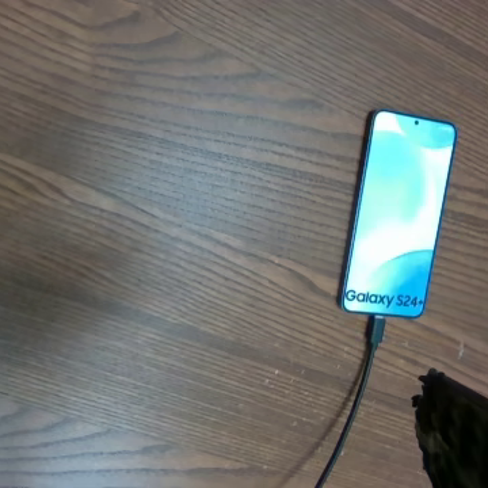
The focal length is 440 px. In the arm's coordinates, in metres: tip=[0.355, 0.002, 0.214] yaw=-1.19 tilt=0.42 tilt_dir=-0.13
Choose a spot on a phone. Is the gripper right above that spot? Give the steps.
Phone: pixel (412, 140)
Going straight down, the gripper lands at: (113, 263)
Error right in the picture ≈ 0.227 m
Error up in the picture ≈ 0.093 m
Picture right, in the arm's axes = (cos(yaw), sin(yaw)) = (cos(-1.19), sin(-1.19)) = (0.372, -0.928)
Picture up, in the arm's axes = (-sin(yaw), cos(yaw)) = (0.928, 0.372)
Move = error right × picture right + error up × picture up = 0.227 × (0.372, -0.928) + 0.093 × (0.928, 0.372) = (0.171, -0.176) m
New position = tip + move = (0.355, 0.002) + (0.171, -0.176) = (0.526, -0.174) m
Distance to move = √(0.171² + (-0.176)²) = 0.245 m
Lined up (within 0.02 m)? 0.245 ≥ 0.02, so no
